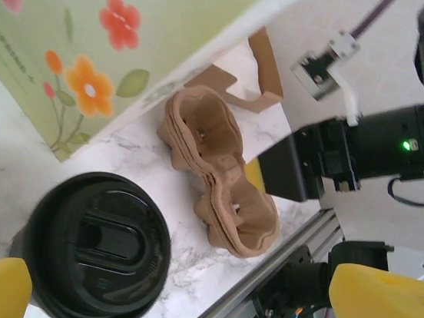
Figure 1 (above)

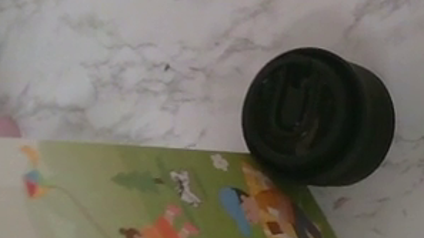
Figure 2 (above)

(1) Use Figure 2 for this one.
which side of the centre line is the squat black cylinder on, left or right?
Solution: right
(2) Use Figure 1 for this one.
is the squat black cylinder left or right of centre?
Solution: left
